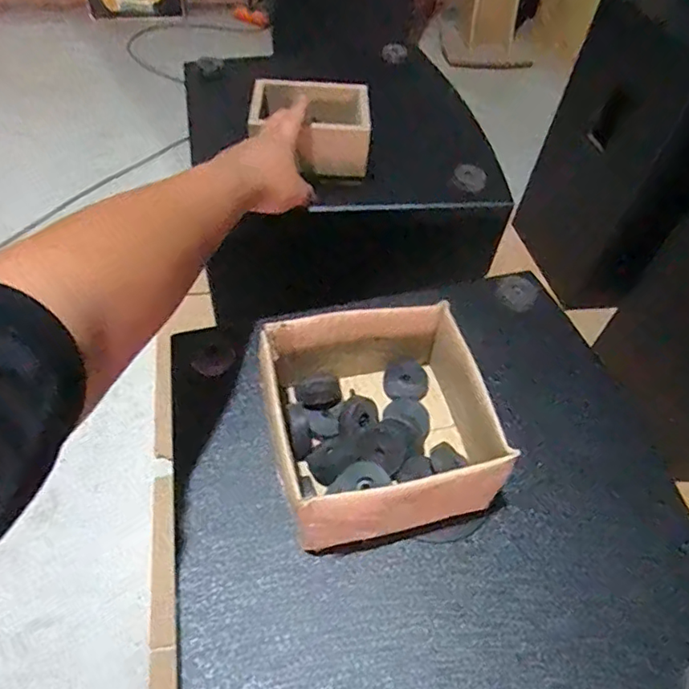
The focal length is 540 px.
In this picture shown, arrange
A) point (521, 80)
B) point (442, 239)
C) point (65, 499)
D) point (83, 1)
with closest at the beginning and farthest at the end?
point (442, 239) < point (65, 499) < point (83, 1) < point (521, 80)

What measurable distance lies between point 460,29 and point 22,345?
221.2 centimetres

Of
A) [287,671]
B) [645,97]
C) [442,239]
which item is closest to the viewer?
[287,671]

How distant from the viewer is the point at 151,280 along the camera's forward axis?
1.118 feet

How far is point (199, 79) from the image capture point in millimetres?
785

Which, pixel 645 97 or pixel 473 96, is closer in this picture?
pixel 645 97

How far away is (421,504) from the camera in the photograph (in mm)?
369

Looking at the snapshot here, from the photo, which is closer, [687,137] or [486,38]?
[687,137]

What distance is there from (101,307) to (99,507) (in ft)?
2.94

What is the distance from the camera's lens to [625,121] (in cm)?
120.5

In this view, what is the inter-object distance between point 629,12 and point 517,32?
1060mm

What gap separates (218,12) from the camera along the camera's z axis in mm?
2053

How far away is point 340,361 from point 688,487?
41.76 inches

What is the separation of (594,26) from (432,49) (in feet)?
3.48

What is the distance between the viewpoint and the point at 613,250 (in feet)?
4.10

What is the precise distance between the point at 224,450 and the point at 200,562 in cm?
8.6

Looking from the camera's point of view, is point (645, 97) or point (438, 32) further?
point (438, 32)

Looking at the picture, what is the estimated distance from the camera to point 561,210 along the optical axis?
4.541 feet

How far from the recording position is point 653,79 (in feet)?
3.73

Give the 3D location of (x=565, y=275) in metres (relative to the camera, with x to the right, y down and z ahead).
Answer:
(0.560, -0.174, 1.373)

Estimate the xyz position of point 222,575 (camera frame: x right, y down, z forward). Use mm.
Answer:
(-89, 167, 392)

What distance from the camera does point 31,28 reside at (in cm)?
186.9

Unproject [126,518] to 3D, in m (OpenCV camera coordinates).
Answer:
(-0.423, 0.337, 1.052)
